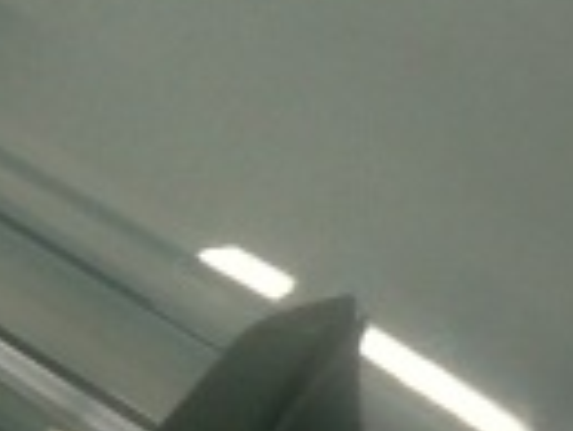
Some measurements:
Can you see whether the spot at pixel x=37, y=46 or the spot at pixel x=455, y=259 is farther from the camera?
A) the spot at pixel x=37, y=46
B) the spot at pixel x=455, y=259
A)
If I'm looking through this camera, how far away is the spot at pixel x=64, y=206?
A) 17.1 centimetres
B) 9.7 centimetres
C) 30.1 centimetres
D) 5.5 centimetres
A)
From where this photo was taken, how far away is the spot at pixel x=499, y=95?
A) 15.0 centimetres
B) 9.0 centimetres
A)
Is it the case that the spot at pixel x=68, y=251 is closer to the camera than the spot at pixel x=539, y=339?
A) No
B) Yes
A)
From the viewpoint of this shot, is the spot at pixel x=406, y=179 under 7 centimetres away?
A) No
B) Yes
A)
